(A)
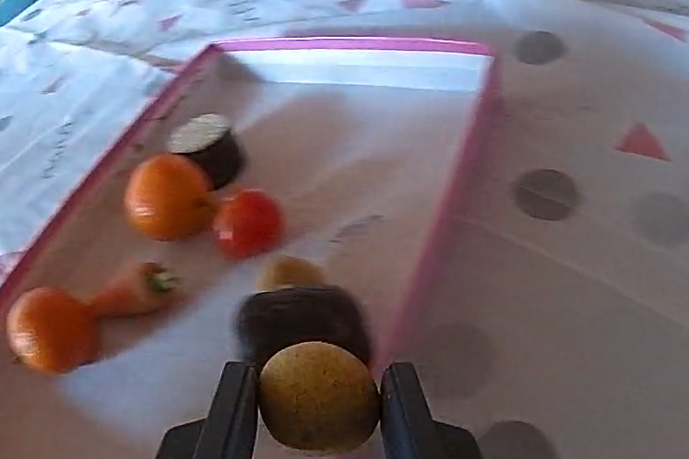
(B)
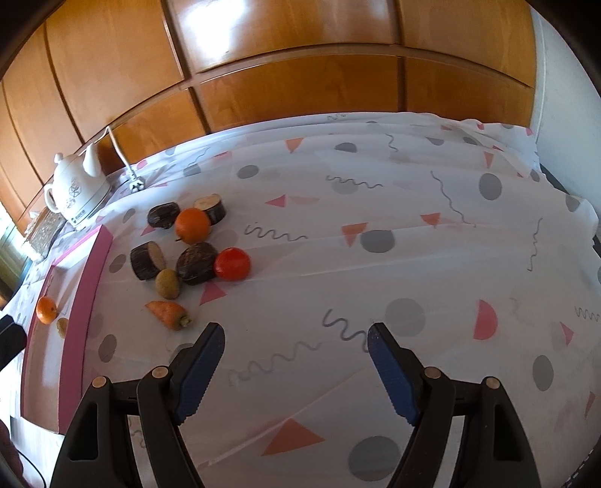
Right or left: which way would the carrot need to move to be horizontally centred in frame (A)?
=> right
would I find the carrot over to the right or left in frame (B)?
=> left
